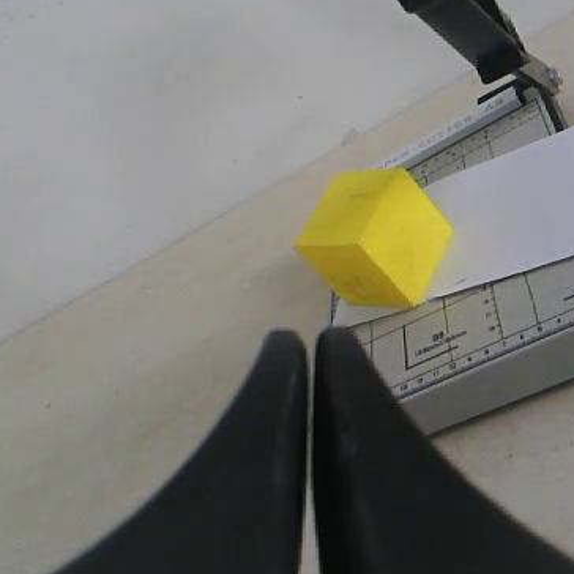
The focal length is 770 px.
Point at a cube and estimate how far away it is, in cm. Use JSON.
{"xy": [376, 238], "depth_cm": 44.1}
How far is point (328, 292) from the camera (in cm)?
59.7
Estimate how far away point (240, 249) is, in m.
0.738
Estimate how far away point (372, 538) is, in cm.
6.6
